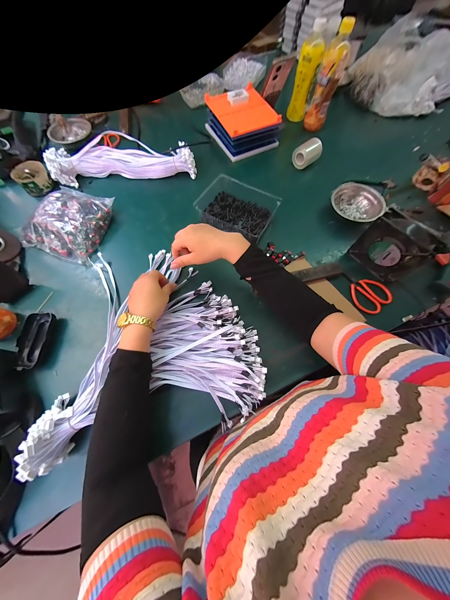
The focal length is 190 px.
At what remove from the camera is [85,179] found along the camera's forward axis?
0.58 meters

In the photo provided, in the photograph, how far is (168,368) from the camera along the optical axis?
36.5cm

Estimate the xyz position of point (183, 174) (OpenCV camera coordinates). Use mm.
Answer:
(-129, -394, 607)

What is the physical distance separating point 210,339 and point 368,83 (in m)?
1.05

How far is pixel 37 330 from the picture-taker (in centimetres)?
40.7

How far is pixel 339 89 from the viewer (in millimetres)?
763

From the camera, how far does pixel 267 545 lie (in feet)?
0.51

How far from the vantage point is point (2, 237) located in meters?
0.47

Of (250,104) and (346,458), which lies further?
(250,104)

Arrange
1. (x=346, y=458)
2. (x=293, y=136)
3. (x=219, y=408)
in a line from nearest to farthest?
1. (x=346, y=458)
2. (x=219, y=408)
3. (x=293, y=136)

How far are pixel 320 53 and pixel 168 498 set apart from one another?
1.85 meters

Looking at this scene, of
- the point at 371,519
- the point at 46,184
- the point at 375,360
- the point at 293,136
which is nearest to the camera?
the point at 371,519

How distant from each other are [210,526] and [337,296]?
0.44 m

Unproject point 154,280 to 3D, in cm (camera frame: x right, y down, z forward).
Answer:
(-13.6, -3.8, 37.2)

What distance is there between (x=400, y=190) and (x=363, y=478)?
2.466ft

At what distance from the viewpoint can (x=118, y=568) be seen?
0.17 metres

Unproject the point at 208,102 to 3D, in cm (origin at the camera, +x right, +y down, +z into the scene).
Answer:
(-5.1, -61.9, 60.4)

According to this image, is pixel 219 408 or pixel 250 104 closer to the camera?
pixel 219 408

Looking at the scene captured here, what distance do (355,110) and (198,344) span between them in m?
1.05

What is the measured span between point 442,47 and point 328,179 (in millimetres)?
719

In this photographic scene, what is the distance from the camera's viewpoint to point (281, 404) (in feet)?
0.91

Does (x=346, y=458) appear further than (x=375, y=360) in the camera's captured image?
No

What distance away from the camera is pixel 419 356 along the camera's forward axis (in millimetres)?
212
